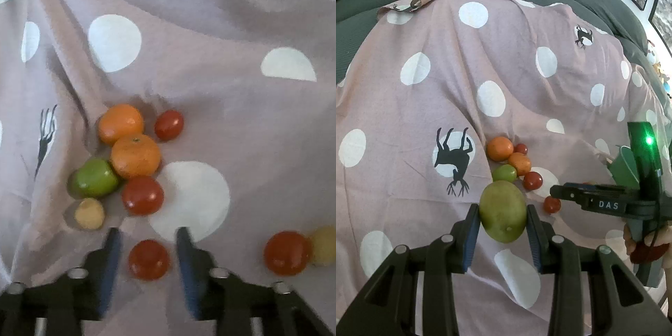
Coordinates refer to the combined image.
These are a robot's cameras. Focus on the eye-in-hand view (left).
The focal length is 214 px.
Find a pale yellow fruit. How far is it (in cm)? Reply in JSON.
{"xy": [326, 245], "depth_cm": 8.9}
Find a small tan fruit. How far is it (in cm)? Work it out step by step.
Location: (90, 213)
Opposite edges: (77, 207), (103, 222)
Size in pixels = sqrt((103 - 77)^2 + (222 - 207)^2) = 30 px
True size ≈ 2.5 cm
Depth = focal length * true size / size in pixels = 214 * 2.5 / 30 = 17.8 cm
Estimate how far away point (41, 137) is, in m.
0.230
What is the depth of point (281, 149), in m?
0.149
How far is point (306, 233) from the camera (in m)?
0.110
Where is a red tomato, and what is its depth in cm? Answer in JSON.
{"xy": [148, 260], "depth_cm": 12.8}
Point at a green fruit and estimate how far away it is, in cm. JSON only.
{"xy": [96, 178], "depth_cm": 17.4}
